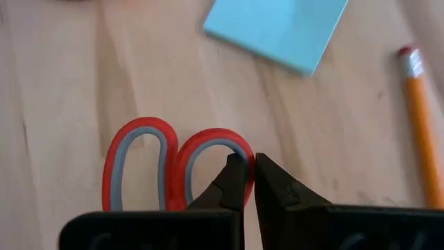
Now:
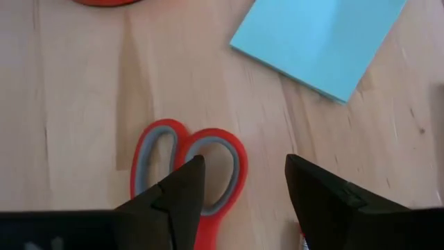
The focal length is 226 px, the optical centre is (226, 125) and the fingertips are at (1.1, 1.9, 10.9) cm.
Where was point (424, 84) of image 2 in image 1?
[379, 53]
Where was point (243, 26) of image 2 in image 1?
[214, 11]
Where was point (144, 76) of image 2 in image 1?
[123, 70]
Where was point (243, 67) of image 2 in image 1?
[217, 51]
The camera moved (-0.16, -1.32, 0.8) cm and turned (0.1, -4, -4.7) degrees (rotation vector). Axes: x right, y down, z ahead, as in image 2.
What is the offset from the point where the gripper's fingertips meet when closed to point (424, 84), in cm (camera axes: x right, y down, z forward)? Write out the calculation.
In image 1: (379, 53)
Lens distortion: small
Without the rotation = (379, 53) rotated by (-0.1, 4, 4.7) degrees = (409, 64)
Disparity in y = 64 − 84 = -20 px
Pixels from centre = 64 − 125 = -61 px
Depth = (focal length × move down − pixels from centre × move ahead) ÷ disparity = (226 × (-1.32) − (-61) × 0.8) ÷ (-20) = (-298.32 − (-48.8)) ÷ (-20) = -249.52 ÷ (-20) = 12.5 cm
Right of the camera = (x − centre x) × depth ÷ focal length = (424 − 226) × 12.5 ÷ 226 = 11.0 cm
Down from the camera = (y − centre y) × depth ÷ focal length = (84 − 125) × 12.5 ÷ 226 = -2.3 cm
From the fingertips = (right, down, depth) − fingertips = (11.0, -2.3, 12.5) − (1.1, 1.9, 10.9) = (9.9, -4.2, 1.6) cm
Is that point where the fingertips would close? no
